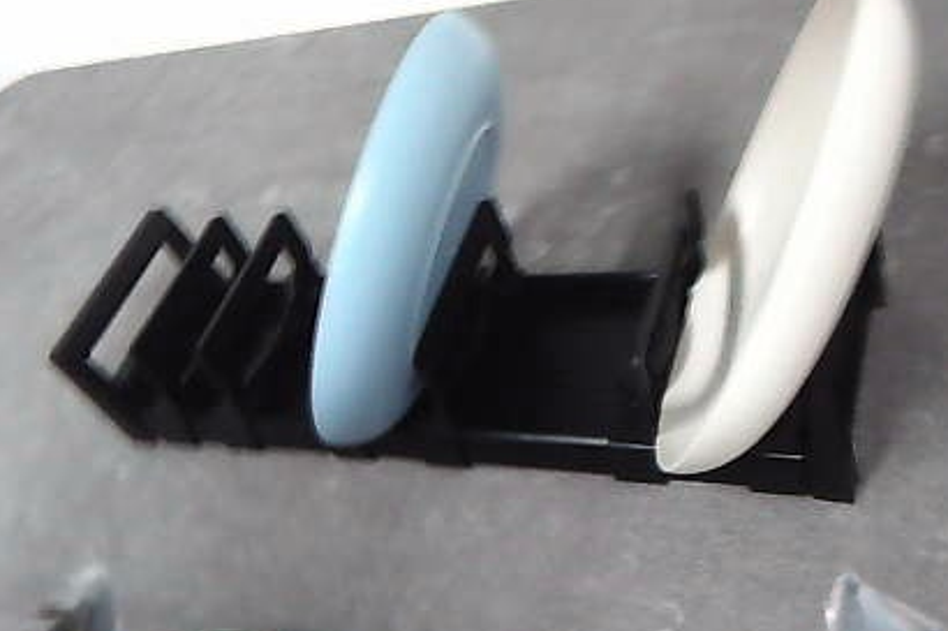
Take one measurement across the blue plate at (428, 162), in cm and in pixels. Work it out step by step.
Real span: about 18.2 cm
Edge pixels: (326, 440), (480, 29)
Span in the image = sqrt((480 - 326)^2 + (440 - 29)^2) = 439 px
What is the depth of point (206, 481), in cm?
57.0
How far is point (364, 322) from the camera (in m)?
0.39
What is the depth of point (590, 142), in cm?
63.6
